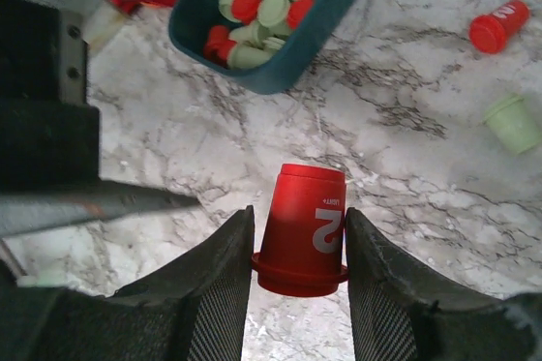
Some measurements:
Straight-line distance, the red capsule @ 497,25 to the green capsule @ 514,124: 8.8cm.
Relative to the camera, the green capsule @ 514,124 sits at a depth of 28.9cm.
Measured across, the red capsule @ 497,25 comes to 2.8cm.
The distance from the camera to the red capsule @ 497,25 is 31.2cm.
